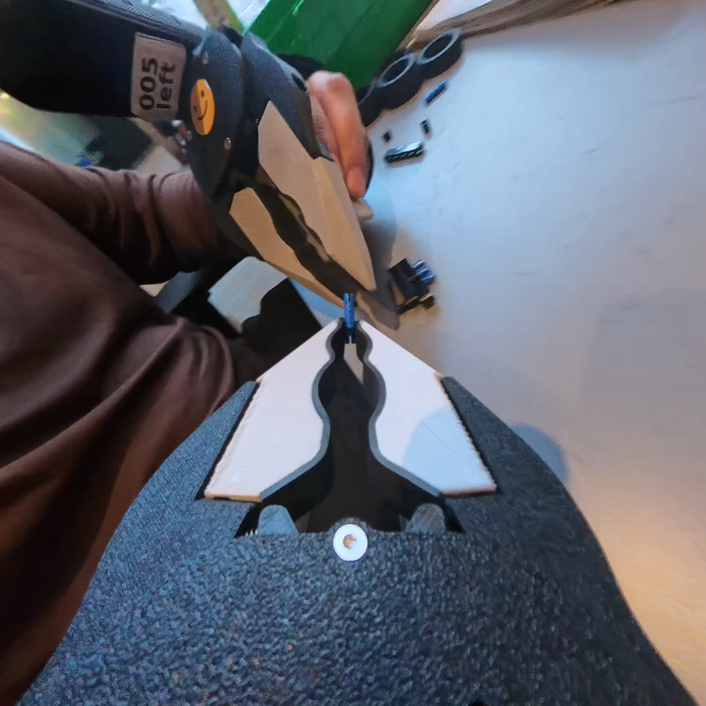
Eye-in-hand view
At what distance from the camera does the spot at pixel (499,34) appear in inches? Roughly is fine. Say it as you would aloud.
eleven inches
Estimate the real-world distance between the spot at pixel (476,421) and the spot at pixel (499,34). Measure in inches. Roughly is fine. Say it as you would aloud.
fifteen inches
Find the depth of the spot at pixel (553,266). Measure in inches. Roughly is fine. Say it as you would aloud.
six inches
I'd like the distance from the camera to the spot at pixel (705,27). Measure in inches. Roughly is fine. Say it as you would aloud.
seven inches
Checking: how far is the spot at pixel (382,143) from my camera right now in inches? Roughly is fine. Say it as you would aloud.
twelve inches
